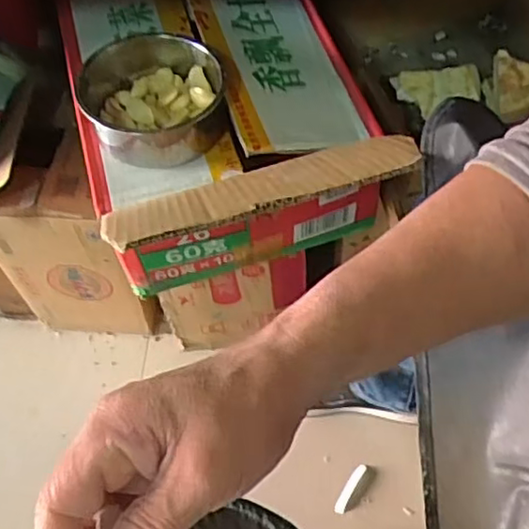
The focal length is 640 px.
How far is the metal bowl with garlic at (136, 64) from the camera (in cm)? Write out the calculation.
Opposite edges: (75, 97), (224, 97)
Real size ≈ 13.5 cm
Apparent size = 224 − 75 = 149 px
Distance from the camera = focal length × real size ÷ apparent size = 640 × 13.5 ÷ 149 = 58.0 cm
